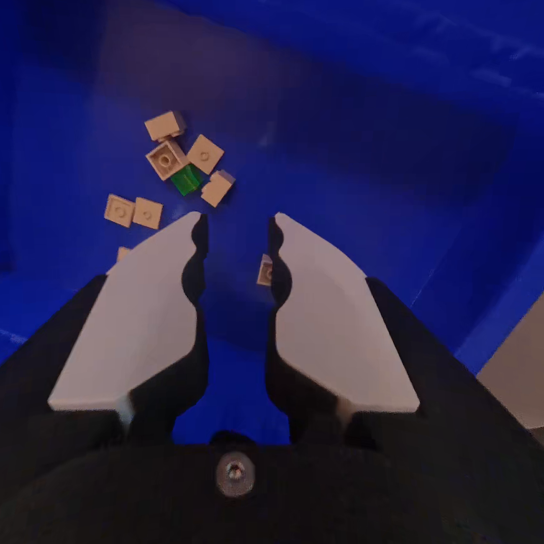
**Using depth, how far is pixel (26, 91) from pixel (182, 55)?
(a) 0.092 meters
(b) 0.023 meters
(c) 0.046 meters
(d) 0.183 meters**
a

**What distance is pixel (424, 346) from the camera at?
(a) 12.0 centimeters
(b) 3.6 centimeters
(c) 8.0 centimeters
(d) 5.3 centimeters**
c

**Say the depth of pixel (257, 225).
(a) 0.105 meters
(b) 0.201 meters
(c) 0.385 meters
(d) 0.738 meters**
b

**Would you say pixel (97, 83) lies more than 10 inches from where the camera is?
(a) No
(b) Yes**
a

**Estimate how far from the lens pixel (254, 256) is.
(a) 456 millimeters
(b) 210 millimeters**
b

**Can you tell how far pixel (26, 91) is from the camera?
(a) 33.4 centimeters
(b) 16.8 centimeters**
b

